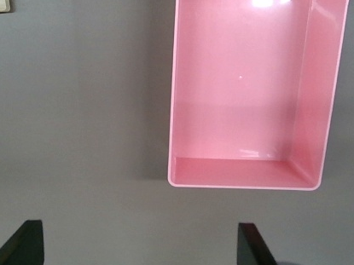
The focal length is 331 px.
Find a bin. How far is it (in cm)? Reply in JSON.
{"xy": [257, 86], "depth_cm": 58.1}
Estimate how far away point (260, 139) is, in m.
0.603
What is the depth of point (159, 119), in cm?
59.2
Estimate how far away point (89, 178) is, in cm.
61.5
